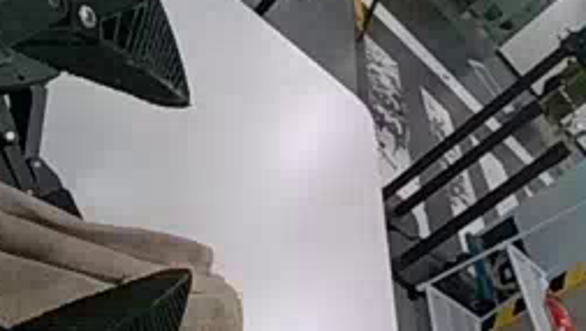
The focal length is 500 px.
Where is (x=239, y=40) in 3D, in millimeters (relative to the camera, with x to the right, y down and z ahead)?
(-60, -148, 619)

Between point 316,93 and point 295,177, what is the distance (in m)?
0.19

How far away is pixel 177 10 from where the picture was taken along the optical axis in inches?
22.29

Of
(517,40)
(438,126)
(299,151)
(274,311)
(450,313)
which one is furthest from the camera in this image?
(517,40)

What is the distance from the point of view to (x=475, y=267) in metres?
2.47

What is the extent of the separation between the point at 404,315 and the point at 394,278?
17.6cm

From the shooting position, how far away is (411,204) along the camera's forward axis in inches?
92.54

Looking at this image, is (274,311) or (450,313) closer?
(274,311)

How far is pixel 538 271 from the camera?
6.387 ft

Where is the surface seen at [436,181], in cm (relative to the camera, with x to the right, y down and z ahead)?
(68.0, 7.6, 230.9)

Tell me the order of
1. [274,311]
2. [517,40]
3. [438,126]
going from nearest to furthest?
[274,311], [438,126], [517,40]

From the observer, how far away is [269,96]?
0.59 m

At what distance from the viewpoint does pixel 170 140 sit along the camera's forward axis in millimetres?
430

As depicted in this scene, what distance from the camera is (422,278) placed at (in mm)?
2214

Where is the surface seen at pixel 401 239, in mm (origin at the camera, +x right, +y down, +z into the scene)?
(517, 351, 2325)

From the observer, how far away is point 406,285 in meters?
2.12

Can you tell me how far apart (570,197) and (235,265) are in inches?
91.31

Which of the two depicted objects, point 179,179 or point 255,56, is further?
point 255,56

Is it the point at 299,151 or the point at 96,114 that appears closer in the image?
the point at 96,114

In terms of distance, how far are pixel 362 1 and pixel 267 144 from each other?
4.56 metres

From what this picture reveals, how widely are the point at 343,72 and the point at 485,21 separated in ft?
13.02

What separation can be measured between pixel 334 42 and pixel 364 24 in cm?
79.6

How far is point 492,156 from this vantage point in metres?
4.68
